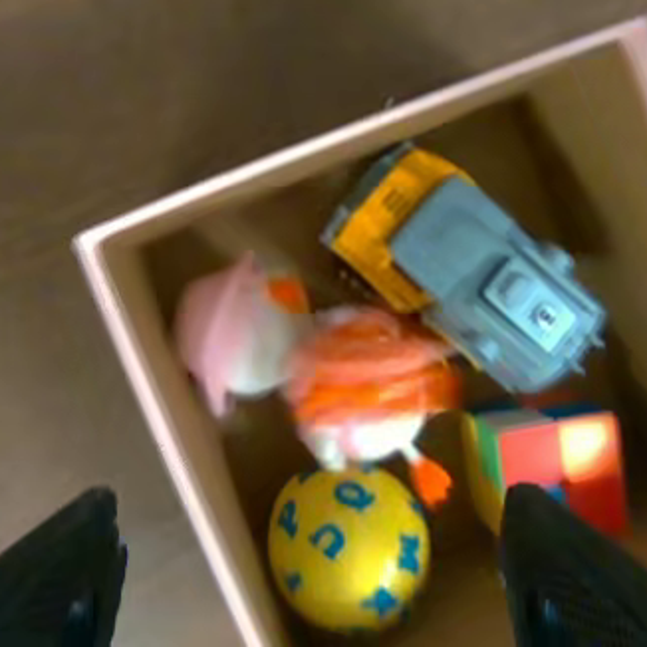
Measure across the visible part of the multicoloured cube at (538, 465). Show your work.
Physical size ≈ 6.3 cm
Edge pixels: (466, 464), (621, 467)
Size in pixels = √((621 − 466)² + (467 − 464)²) = 155 px
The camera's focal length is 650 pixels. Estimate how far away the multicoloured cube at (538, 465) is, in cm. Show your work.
Distance = focal length × physical size ÷ size in pixels = 650 × 6.3 ÷ 155 = 26.4 cm
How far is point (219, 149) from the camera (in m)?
0.29
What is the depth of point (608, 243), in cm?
26.2
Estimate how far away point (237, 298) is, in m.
0.24
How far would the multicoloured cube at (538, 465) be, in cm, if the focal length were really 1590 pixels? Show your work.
Distance = focal length × physical size ÷ size in pixels = 1590 × 6.3 ÷ 155 = 64.6 cm
